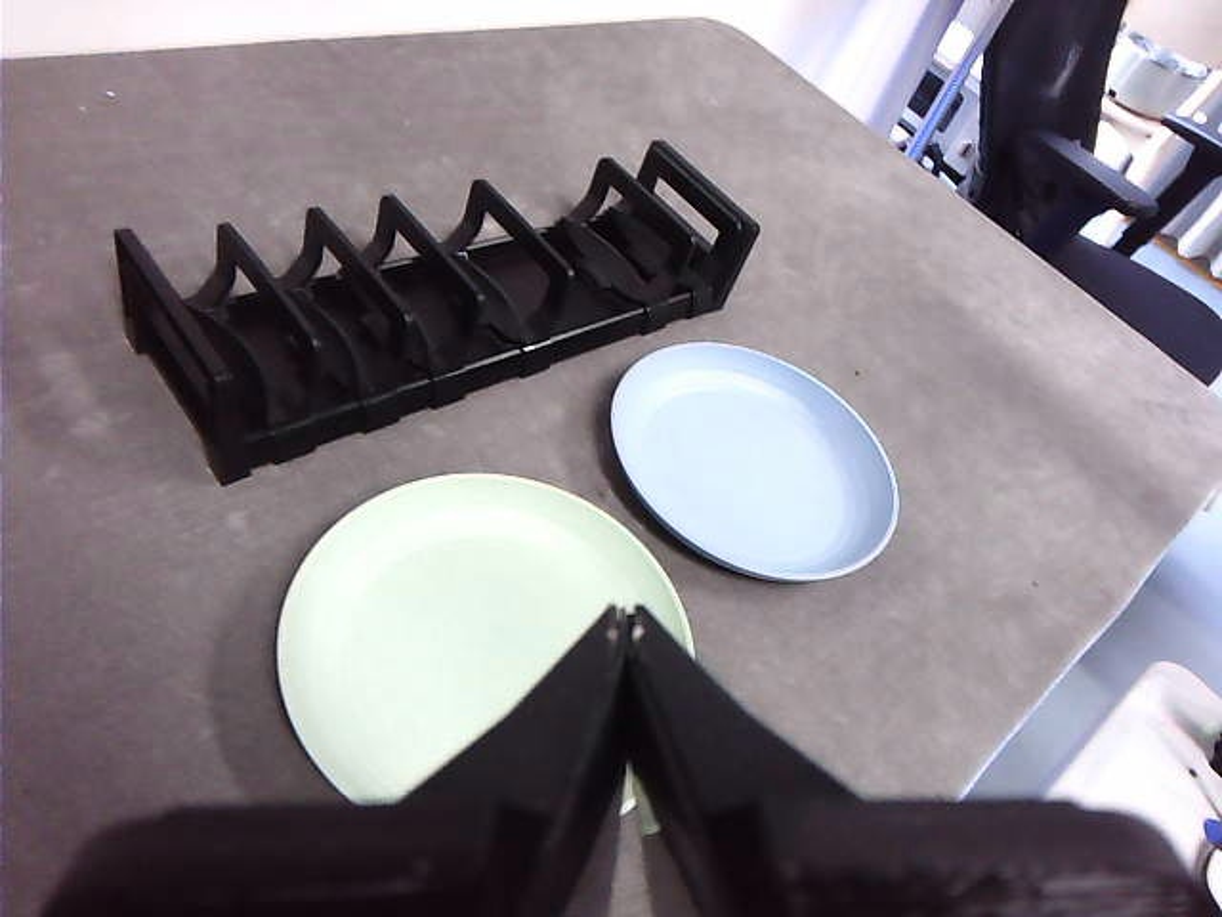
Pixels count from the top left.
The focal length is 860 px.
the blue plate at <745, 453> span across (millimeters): 198
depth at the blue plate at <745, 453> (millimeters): 587
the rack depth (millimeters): 489
